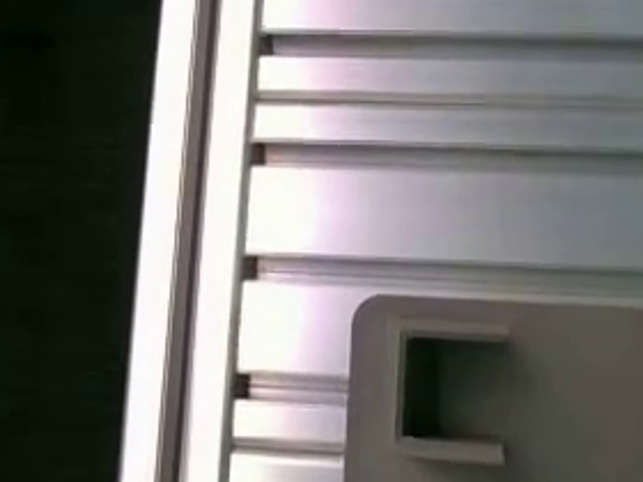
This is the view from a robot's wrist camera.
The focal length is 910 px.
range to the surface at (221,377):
30.1 cm
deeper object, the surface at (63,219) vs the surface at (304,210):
The surface at (63,219)
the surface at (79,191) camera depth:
120.9 cm
